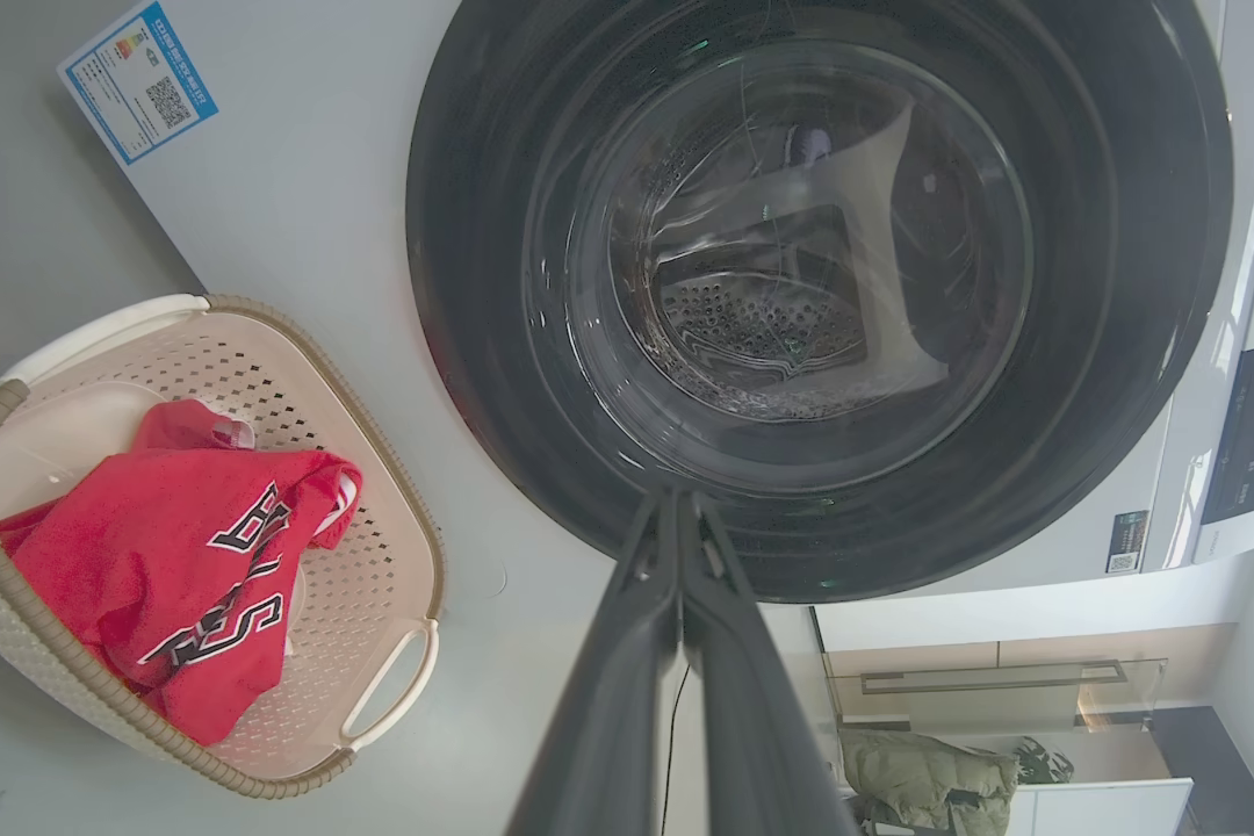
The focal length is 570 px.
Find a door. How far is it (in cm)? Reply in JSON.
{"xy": [482, 350], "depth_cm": 35.1}
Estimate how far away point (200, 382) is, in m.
0.342
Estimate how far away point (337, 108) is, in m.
0.308
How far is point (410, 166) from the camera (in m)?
0.294
